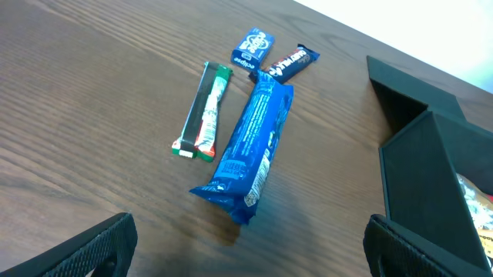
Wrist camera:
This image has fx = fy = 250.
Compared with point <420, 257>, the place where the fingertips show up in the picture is higher.
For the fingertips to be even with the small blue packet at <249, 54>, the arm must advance 27 centimetres.
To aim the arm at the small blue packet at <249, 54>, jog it 0 centimetres to the right and 3 centimetres up.
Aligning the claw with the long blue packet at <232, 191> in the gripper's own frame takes 1 centimetre to the left and 5 centimetres down.
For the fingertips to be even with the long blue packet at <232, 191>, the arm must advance 8 centimetres.
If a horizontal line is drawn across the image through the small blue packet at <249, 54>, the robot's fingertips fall below it.
